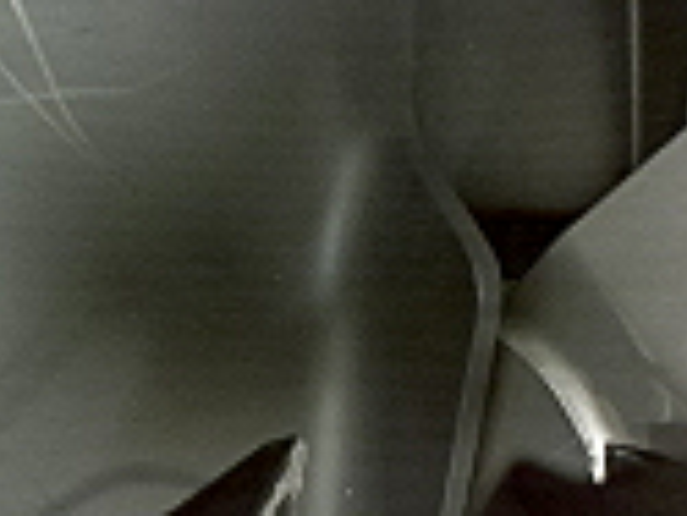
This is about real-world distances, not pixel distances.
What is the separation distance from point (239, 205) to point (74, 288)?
0.051 m

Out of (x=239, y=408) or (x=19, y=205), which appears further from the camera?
(x=239, y=408)

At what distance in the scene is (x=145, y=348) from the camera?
0.473 feet

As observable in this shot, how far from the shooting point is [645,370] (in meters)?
0.133

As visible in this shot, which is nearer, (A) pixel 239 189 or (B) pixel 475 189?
(A) pixel 239 189

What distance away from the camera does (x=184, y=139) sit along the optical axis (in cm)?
14.4

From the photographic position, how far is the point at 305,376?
172 millimetres

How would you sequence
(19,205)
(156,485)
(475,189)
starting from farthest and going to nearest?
(475,189) → (156,485) → (19,205)

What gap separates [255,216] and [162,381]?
57 mm

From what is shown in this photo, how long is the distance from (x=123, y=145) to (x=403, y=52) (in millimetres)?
100

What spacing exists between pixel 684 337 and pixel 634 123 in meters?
0.211

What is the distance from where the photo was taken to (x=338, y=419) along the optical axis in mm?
178

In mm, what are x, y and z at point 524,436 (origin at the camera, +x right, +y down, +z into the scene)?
(60, 59, 160)

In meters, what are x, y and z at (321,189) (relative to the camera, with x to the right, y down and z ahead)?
(-0.007, -0.023, 0.167)

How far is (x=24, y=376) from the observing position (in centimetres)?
12.8

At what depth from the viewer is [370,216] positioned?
169 millimetres

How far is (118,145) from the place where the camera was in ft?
0.443

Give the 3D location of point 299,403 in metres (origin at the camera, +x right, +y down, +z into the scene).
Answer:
(-0.015, 0.051, 0.172)

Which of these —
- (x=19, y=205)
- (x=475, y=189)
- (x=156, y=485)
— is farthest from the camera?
(x=475, y=189)

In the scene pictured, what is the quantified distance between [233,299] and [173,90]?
0.063 meters

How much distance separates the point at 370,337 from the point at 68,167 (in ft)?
0.341

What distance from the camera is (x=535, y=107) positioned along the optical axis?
0.253 meters
